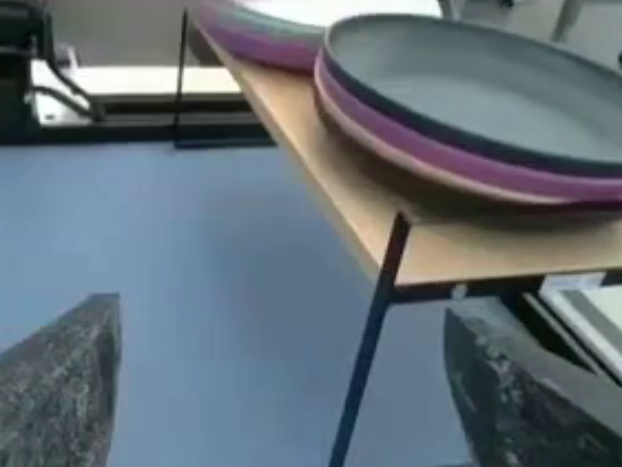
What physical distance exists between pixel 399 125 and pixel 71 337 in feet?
0.88

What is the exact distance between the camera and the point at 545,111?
439 mm

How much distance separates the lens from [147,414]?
41.1 centimetres

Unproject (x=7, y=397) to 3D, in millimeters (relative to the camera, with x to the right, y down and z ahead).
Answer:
(-30, 17, 69)

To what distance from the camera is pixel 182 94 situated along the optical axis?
0.73m

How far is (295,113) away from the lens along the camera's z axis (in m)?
0.44

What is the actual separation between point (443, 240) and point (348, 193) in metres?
0.06

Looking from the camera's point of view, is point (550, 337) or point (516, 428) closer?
point (516, 428)

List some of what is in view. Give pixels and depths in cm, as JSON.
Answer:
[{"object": "purple plate", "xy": [485, 169], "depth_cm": 32.7}]

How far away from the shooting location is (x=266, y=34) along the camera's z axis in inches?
18.46

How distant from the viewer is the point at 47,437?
7.2 centimetres

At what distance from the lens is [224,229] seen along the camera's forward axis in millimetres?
580

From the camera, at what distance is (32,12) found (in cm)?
56.8

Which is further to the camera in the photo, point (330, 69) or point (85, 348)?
point (330, 69)

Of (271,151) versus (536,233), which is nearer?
(536,233)

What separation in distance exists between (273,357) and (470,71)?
0.22 m

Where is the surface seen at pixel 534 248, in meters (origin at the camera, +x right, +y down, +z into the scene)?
(0.103, 0.007, 0.357)

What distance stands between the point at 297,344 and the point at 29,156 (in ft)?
0.99
